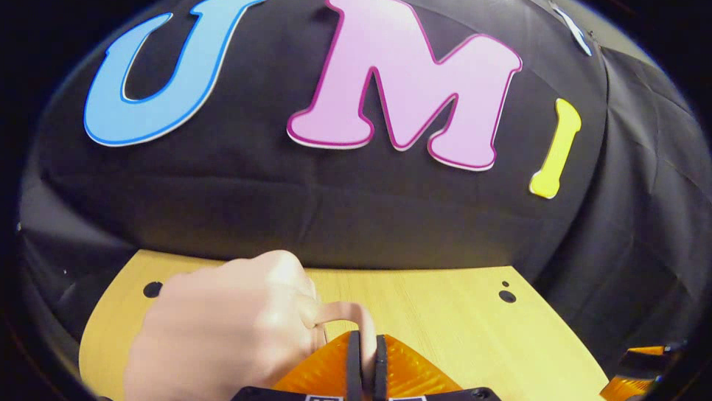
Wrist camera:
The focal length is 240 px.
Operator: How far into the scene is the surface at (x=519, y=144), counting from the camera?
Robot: Estimated at 401 millimeters.
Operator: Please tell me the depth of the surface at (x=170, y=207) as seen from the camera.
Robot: It's roughly 339 millimeters from the lens.
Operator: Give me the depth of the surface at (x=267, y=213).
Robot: I'd say 388 millimeters.
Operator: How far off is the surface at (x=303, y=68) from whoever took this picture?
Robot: 276 millimeters or so.
